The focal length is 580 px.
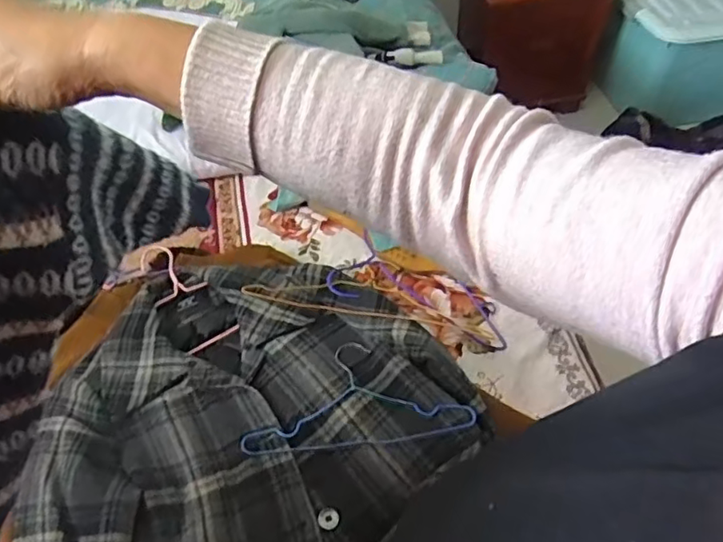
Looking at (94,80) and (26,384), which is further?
(26,384)

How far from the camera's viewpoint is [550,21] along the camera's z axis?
5.958 feet

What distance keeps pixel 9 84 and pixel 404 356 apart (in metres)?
0.59

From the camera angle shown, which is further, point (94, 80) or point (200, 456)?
point (200, 456)

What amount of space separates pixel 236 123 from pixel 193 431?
22.14 inches

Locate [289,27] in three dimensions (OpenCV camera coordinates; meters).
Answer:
(-0.140, -0.470, 1.114)

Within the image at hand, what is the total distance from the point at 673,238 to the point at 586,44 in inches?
74.85

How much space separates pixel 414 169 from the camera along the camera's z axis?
0.31 meters

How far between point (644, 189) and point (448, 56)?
1.04 meters

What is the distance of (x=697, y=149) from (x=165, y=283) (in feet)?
5.70

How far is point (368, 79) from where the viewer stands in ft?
1.00

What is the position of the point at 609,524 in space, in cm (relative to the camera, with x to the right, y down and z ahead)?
(8.7, 9.0, 20.4)

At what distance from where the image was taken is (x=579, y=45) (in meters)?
1.89

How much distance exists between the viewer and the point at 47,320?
1.475 ft

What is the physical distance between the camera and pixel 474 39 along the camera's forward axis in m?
1.87

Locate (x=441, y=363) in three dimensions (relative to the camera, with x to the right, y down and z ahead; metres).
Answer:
(0.110, 0.127, 0.795)

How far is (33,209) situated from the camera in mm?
394

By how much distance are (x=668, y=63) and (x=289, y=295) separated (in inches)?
65.93

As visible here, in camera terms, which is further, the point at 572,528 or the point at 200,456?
the point at 200,456

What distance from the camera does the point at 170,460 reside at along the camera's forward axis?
29.09 inches

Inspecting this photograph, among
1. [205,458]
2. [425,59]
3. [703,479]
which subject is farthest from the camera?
[425,59]

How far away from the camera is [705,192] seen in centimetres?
23.1

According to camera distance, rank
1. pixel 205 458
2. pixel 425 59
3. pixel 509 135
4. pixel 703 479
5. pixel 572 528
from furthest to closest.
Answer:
1. pixel 425 59
2. pixel 205 458
3. pixel 509 135
4. pixel 572 528
5. pixel 703 479
